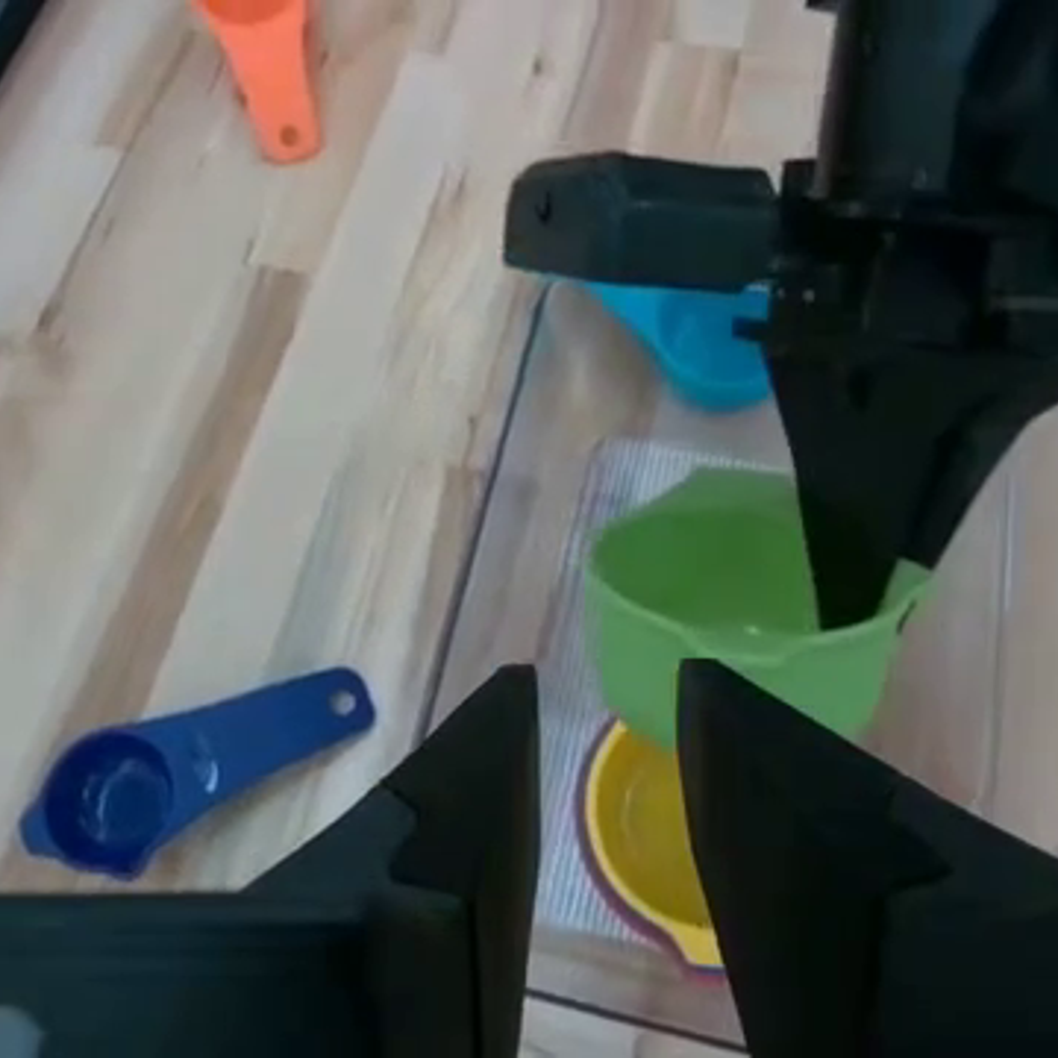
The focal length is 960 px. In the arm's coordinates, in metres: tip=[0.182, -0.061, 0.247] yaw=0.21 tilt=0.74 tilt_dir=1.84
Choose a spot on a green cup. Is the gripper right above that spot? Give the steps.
Green cup: pixel (700, 592)
Where the gripper would land: (590, 850)
Offset right in the picture: about 0.030 m
Offset up in the picture: about 0.059 m
Picture right, in the arm's axes = (cos(yaw), sin(yaw)) = (cos(0.21), sin(0.21)) = (0.978, 0.208)
Picture up, in the arm's axes = (-sin(yaw), cos(yaw)) = (-0.208, 0.978)
Move = offset right * picture right + offset up * picture up = 0.030 * (0.978, 0.208) + 0.059 * (-0.208, 0.978) = (0.017, 0.064) m
New position = tip + move = (0.182, -0.061) + (0.017, 0.064) = (0.199, 0.003) m
Distance to move = sqrt(0.017^2 + 0.064^2) = 0.066 m
Lined up (within 0.02 m)? 0.066 >= 0.02, so no
